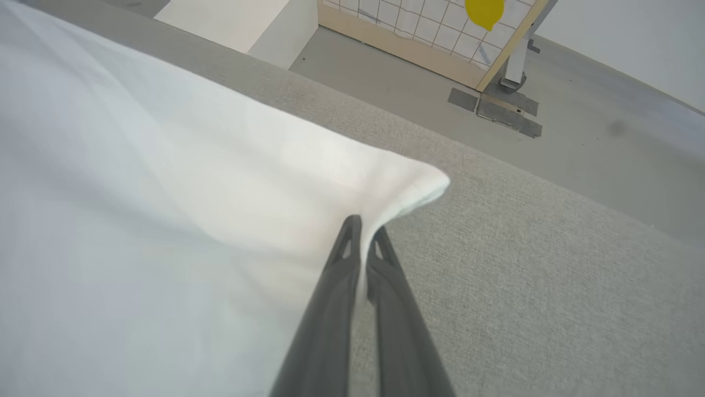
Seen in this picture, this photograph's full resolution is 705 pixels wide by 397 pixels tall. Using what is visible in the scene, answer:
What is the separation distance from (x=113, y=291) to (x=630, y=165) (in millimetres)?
940

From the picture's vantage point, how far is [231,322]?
147mm

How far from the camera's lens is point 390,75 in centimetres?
65.8

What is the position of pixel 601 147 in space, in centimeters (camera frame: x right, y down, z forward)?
(59.9, -12.2, 63.4)

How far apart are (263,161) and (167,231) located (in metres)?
0.072

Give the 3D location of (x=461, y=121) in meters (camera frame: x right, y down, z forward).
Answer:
(0.251, -0.177, 0.626)

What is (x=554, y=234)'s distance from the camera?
206 millimetres

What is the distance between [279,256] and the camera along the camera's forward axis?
0.157 m

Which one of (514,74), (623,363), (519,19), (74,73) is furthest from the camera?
(514,74)

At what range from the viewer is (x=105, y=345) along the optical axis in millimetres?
140

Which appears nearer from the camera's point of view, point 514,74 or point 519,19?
point 519,19

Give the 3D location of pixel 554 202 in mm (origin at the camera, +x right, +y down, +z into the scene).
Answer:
(166, 4, 220)

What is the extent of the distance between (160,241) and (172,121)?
8.4 centimetres

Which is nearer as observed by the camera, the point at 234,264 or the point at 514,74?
the point at 234,264

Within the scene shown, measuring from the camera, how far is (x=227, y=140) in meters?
0.180

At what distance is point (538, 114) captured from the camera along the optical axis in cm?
64.7

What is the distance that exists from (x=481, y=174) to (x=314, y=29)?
2.139 ft

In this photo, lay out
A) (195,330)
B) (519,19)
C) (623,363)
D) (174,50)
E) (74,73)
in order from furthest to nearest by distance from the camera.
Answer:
1. (519,19)
2. (174,50)
3. (74,73)
4. (623,363)
5. (195,330)

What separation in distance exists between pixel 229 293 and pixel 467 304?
14.8cm

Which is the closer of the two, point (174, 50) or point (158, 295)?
point (158, 295)

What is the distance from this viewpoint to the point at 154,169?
0.172m

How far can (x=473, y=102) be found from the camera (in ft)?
2.121

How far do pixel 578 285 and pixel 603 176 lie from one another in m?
0.597
